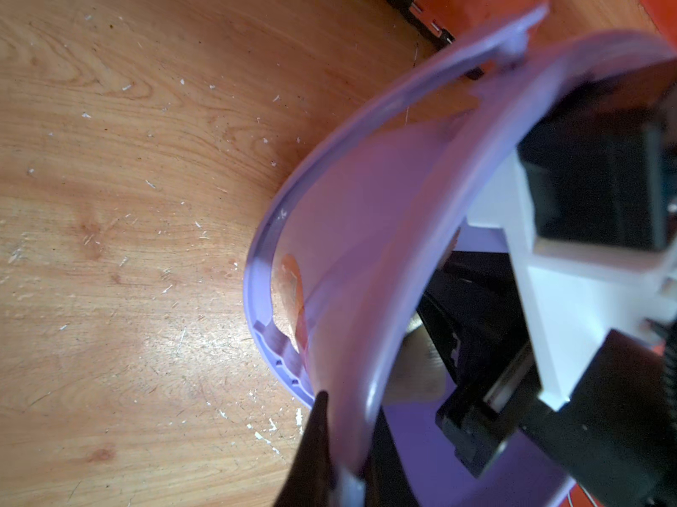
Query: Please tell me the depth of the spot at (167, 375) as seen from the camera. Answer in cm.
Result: About 24.4 centimetres from the camera.
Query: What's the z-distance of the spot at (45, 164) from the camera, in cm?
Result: Roughly 18.1 centimetres from the viewpoint.
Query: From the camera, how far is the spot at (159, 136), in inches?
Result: Looks like 7.9 inches.
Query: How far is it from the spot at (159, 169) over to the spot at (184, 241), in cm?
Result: Best guess: 5.1 centimetres.
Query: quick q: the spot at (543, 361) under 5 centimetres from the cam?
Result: Nope
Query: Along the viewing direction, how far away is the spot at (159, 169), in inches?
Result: The camera is 8.1 inches from the spot at (159, 169).
